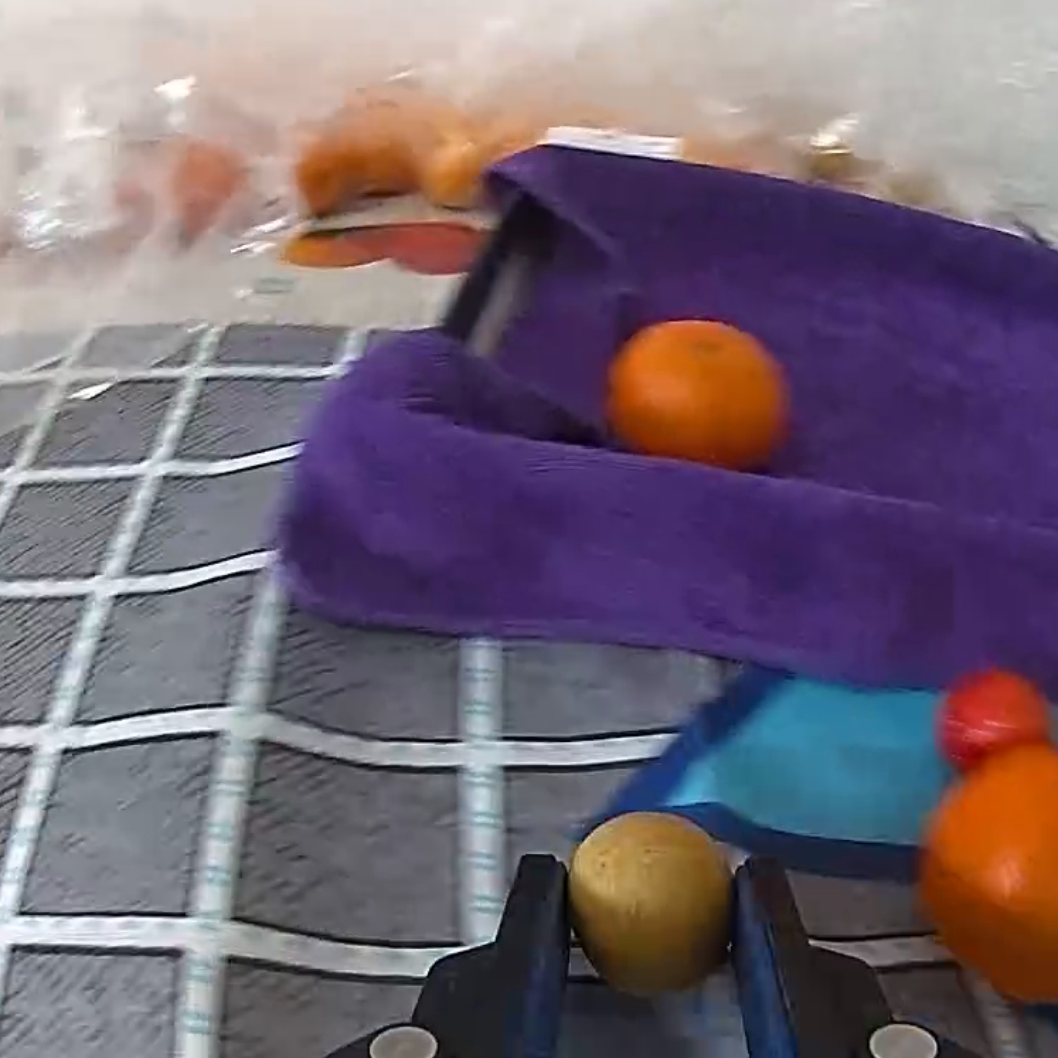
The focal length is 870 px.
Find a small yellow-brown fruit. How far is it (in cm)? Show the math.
Pixel: (649, 881)
Edge pixels: (649, 813), (649, 993)
Apparent span = 993 − 813 = 180 px
Physical span ≈ 2.4 cm
Distance from the camera = focal length × physical span ÷ apparent span = 870 × 2.4 ÷ 180 = 11.6 cm
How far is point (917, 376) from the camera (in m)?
0.259
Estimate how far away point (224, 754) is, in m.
0.133
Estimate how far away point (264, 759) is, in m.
0.135
